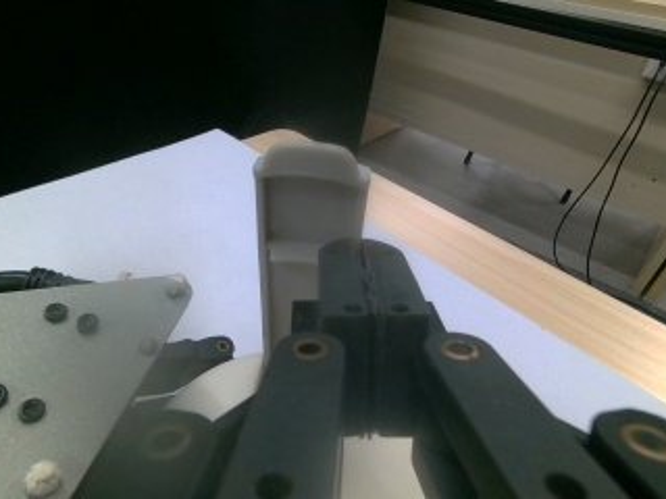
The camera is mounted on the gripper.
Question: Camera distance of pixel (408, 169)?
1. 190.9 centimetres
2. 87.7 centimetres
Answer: 1

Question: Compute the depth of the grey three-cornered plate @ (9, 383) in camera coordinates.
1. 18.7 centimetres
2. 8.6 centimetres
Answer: 2

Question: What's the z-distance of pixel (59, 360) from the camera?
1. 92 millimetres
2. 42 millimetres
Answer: 1

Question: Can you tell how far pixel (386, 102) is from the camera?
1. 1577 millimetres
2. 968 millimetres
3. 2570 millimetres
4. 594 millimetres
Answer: 1

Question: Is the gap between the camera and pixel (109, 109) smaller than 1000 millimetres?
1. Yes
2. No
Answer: 1

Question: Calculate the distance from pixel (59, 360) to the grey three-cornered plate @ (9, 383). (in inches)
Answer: 0.4 inches

